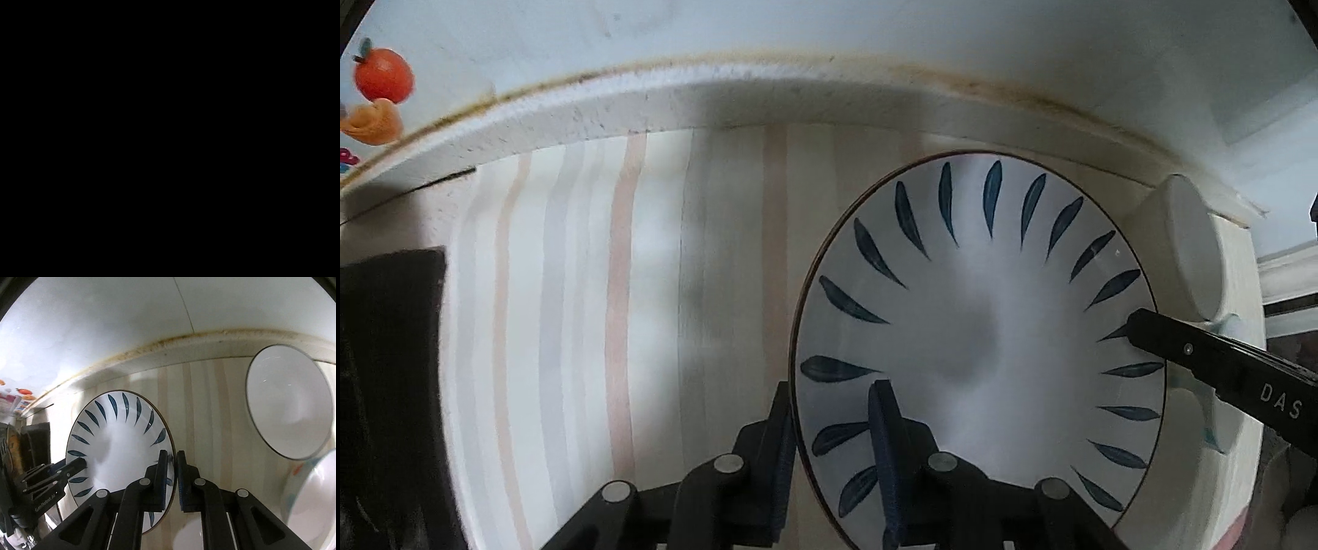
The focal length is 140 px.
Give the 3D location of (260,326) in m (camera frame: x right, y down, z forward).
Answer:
(0.120, -0.117, 0.126)

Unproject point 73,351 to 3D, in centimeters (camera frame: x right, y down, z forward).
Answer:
(-15.3, -10.2, 17.2)

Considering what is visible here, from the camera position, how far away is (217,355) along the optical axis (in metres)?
0.19

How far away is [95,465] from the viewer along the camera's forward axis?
0.607 feet

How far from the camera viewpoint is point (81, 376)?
241mm

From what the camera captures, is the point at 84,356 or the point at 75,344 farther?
the point at 84,356

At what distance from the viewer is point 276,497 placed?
0.415 feet

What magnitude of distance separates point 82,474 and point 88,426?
0.256 ft

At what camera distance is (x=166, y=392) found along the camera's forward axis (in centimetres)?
21.3

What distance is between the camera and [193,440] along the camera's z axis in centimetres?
18.6

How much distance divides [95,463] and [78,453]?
0.03 m

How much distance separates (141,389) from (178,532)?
0.24m

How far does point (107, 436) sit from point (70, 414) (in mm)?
201

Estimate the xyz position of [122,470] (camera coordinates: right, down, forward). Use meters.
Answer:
(-0.061, 0.076, 0.170)

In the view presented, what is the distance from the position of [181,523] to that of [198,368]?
240 mm

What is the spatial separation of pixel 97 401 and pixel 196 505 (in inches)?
7.01

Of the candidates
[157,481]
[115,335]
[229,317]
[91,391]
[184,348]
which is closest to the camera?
[157,481]

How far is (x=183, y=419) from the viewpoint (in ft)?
0.64

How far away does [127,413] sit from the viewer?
0.17 m

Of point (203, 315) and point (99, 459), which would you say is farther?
point (99, 459)

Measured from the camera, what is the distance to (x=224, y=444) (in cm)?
17.1

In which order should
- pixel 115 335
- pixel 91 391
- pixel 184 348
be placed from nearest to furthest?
pixel 115 335 < pixel 184 348 < pixel 91 391

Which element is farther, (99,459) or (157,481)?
(99,459)
